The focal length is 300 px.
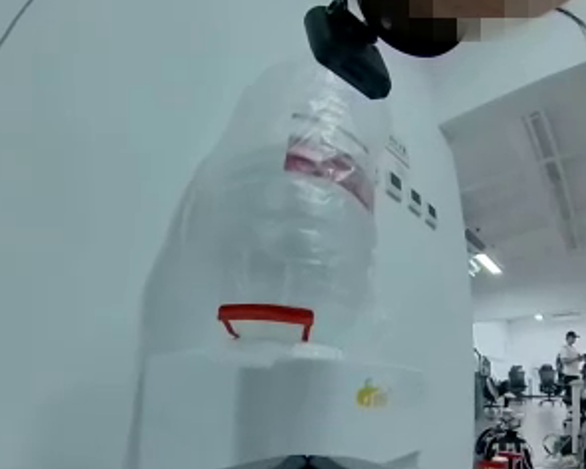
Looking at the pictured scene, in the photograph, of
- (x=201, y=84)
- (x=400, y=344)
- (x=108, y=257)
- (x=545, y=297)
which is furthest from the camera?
(x=545, y=297)

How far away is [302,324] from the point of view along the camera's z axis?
0.340m

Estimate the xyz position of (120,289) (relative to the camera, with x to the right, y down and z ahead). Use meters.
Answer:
(-0.250, 0.069, 0.399)

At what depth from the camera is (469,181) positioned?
12.949 ft

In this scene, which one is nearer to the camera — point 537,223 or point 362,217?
point 362,217

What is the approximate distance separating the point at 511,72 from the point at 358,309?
1.841 meters

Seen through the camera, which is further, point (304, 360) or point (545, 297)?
point (545, 297)

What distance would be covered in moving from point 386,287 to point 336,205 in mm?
509

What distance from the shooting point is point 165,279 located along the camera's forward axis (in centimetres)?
44.2

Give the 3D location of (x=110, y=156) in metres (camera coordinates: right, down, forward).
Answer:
(-0.284, -0.133, 0.446)

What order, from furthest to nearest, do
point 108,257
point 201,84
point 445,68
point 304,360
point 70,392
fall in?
1. point 445,68
2. point 201,84
3. point 108,257
4. point 70,392
5. point 304,360

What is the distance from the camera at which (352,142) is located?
43.2 centimetres

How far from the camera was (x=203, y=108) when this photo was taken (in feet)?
1.913

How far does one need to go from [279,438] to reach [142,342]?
11.41 inches

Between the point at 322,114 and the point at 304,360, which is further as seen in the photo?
the point at 322,114

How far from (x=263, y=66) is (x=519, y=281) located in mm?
6310

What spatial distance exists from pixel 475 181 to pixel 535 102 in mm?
2789

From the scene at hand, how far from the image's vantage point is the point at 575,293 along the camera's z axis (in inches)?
162.21

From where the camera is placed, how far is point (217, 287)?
370 millimetres

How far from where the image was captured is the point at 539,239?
464.5cm

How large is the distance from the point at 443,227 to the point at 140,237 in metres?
1.168

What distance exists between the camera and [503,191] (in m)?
3.935

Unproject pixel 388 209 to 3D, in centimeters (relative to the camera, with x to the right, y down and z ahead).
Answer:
(29.5, -8.4, 92.4)
